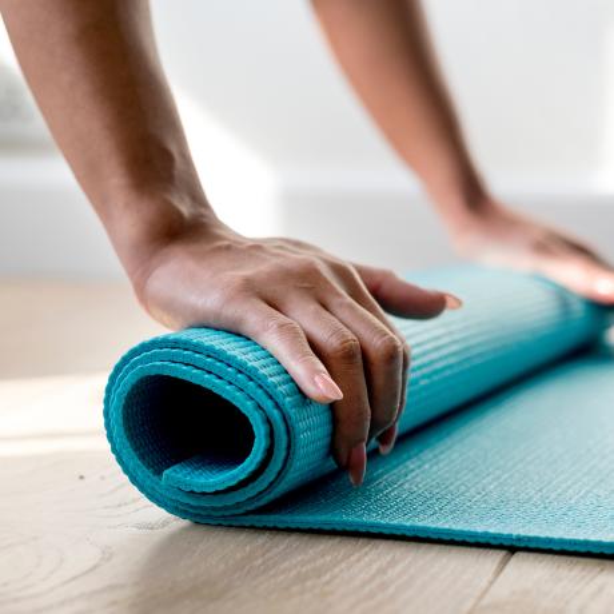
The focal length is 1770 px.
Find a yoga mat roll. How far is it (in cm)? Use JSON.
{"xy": [280, 435], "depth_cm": 96.7}
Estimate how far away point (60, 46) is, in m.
1.10
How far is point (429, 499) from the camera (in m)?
1.01
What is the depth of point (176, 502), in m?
1.00
